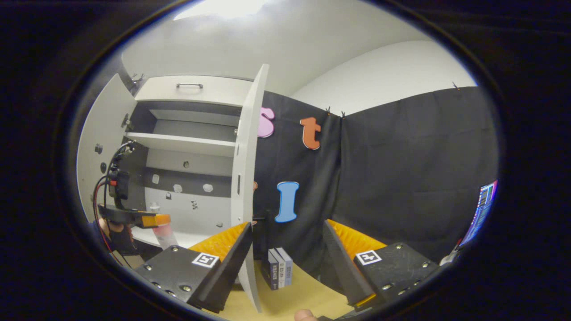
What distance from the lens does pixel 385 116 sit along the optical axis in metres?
0.732

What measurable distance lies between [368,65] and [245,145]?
5.310ft

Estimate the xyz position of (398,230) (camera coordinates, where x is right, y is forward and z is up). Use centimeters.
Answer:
(61.6, 52.3, -41.7)

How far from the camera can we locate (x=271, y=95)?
3.048ft

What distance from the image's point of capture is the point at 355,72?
3.635ft

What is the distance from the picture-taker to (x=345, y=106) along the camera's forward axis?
115.8 cm

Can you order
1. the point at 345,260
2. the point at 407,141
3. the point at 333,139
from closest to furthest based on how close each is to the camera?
the point at 345,260
the point at 407,141
the point at 333,139

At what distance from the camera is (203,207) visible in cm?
61.7

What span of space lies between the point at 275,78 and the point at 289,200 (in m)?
1.852

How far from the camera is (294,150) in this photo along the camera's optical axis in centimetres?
90.2

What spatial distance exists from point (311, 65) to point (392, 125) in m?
1.421

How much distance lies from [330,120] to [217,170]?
2.954ft

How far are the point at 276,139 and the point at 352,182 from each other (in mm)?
592

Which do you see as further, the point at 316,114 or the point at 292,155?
the point at 316,114

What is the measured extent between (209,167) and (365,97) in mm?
1312

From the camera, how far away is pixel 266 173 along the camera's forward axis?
0.834 meters

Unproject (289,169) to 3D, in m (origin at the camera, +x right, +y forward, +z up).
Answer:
(0.020, 0.883, -0.039)

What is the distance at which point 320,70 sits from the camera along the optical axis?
1.505 meters

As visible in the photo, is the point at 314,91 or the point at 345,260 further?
the point at 314,91

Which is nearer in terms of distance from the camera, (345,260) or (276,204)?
(345,260)

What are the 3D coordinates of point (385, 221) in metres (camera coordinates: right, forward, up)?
(0.566, 0.610, -0.376)

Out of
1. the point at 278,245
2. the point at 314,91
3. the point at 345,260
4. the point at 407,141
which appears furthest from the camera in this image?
the point at 314,91

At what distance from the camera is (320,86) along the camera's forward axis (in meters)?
1.533
